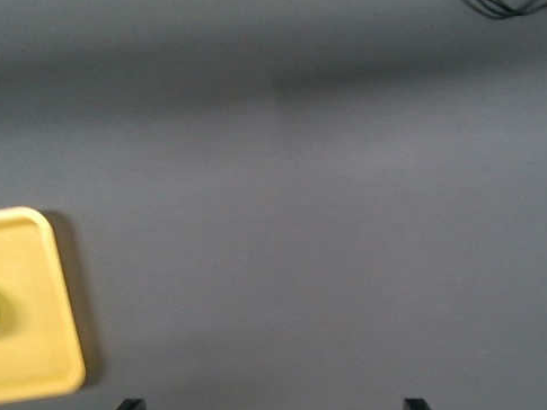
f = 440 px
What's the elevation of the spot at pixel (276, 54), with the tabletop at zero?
0.000 meters

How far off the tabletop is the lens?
0.610 meters

